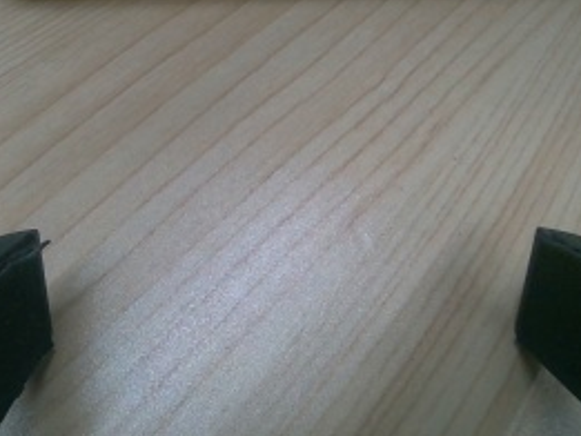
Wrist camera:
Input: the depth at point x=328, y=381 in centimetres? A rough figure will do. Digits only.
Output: 10
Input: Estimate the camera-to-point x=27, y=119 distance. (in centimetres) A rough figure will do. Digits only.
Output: 11
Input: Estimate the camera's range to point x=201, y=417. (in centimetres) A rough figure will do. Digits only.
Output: 9
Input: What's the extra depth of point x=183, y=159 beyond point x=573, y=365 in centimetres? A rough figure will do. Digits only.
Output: 4
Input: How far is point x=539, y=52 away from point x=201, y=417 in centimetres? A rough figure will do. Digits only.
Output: 13
